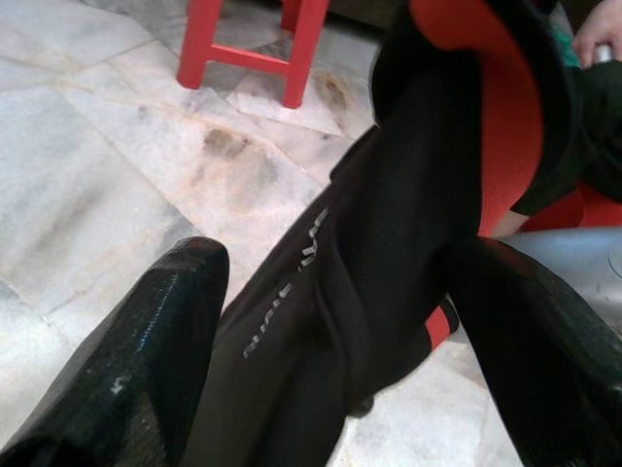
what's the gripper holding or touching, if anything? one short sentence It's holding a black fabric item with red lining.
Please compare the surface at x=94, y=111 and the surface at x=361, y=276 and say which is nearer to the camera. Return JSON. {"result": "surface at x=361, y=276"}
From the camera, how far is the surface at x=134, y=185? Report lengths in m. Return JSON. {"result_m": 0.84}
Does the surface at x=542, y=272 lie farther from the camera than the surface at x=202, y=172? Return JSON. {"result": false}
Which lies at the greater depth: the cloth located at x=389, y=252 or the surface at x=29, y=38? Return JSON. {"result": "surface at x=29, y=38"}
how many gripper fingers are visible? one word Two
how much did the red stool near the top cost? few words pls Can't tell from a photo
